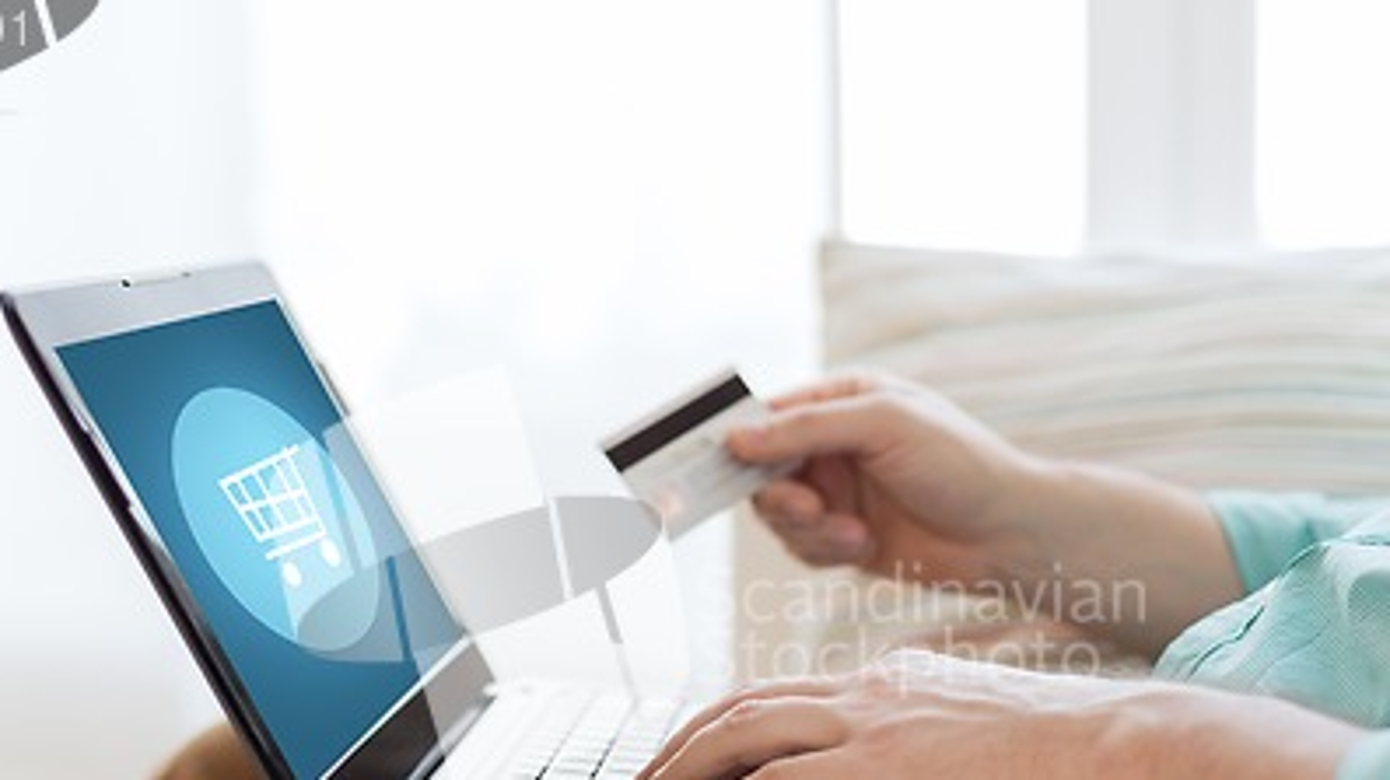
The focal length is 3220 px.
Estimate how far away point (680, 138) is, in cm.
198.3
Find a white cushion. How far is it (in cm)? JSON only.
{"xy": [1129, 383], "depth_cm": 161.0}
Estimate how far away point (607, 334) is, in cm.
201.6
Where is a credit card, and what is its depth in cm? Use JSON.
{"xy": [691, 456], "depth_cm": 146.4}
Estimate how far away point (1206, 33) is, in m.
1.935
